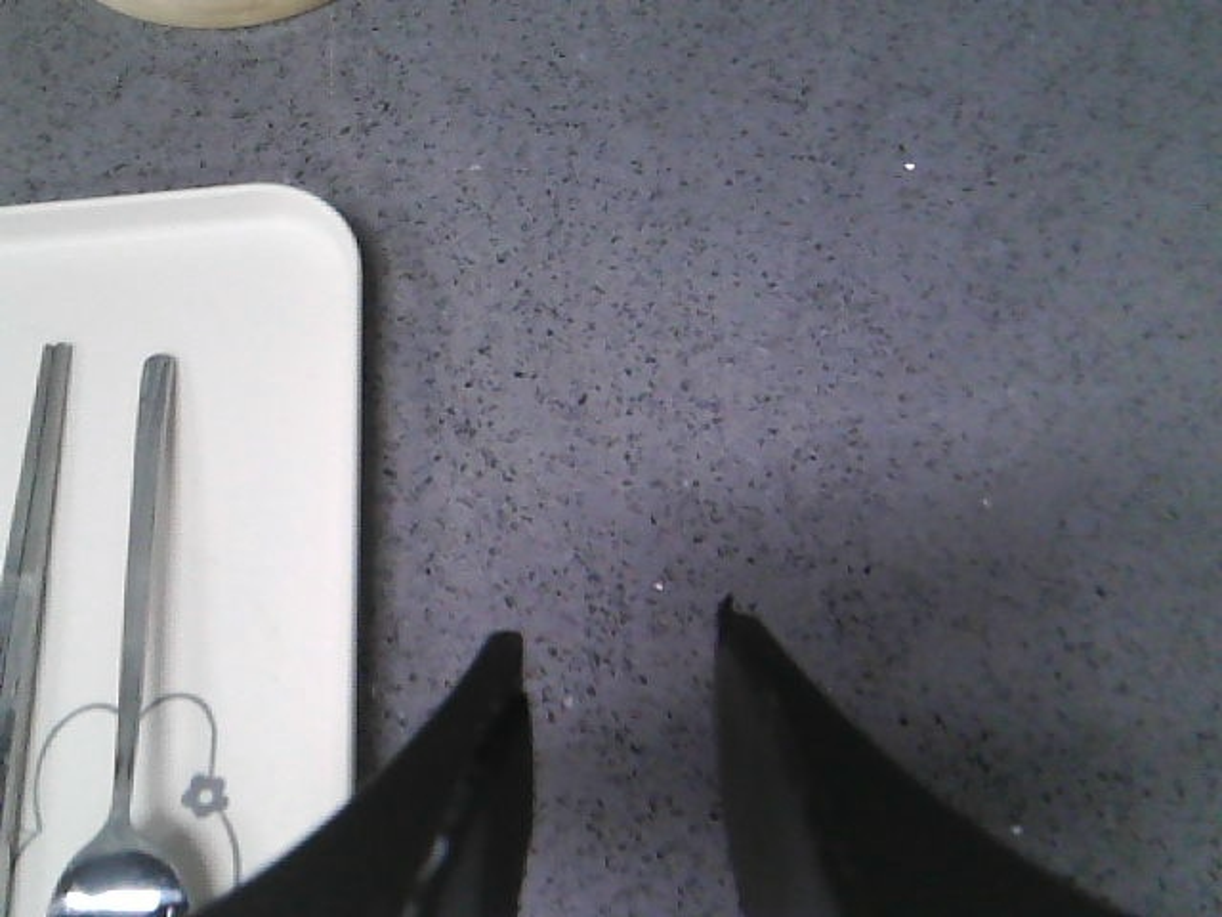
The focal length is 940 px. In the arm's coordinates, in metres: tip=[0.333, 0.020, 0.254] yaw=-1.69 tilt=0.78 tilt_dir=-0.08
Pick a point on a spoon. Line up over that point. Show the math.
Spoon: at (121, 877)
Where the gripper would land: (650, 784)
Gap right in the picture ≈ -0.130 m
Gap up in the picture ≈ -0.019 m
Picture right, in the arm's axes = (cos(yaw), sin(yaw)) = (cos(-1.69), sin(-1.69)) = (-0.119, -0.993)
Picture up, in the arm's axes = (-sin(yaw), cos(yaw)) = (0.993, -0.119)
Move = gap right × picture right + gap up × picture up = -0.130 × (-0.119, -0.993) + (-0.019) × (0.993, -0.119) = (-0.003, 0.131) m
Goal = tip + move = (0.333, 0.020) + (-0.003, 0.131) = (0.330, 0.151) m
Length of the move = √((-0.003)² + 0.131²) = 0.131 m
Lined up to begin with (within 0.02 m)? 0.131 ≥ 0.02, so no
